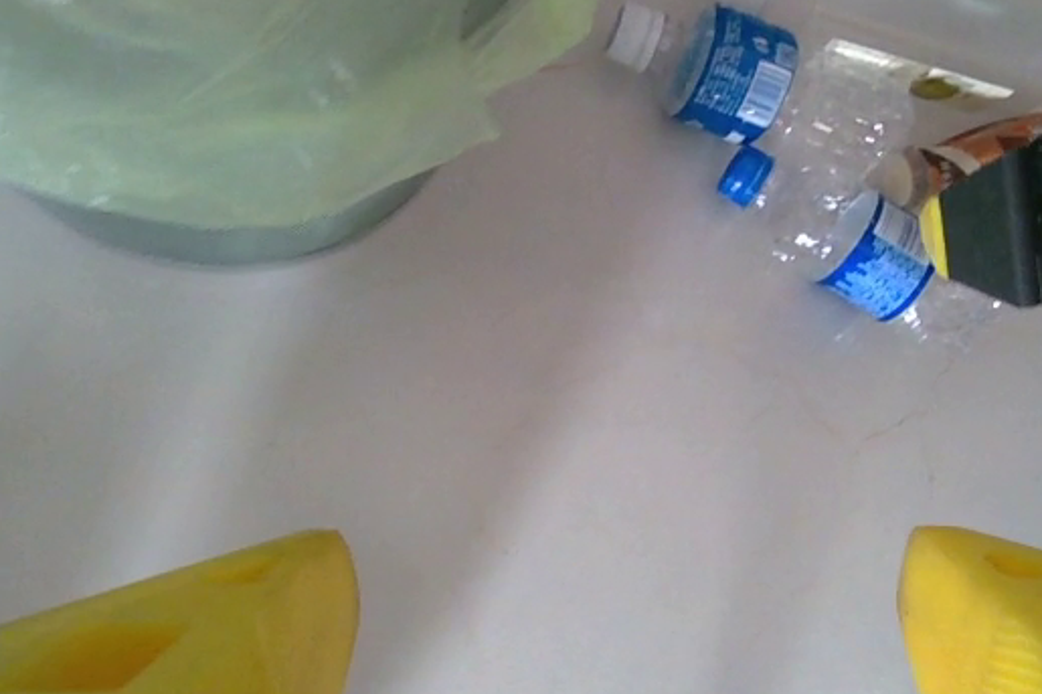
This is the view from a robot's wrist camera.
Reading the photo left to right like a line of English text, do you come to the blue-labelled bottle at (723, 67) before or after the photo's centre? after
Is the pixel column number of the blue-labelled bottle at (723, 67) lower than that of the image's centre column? no
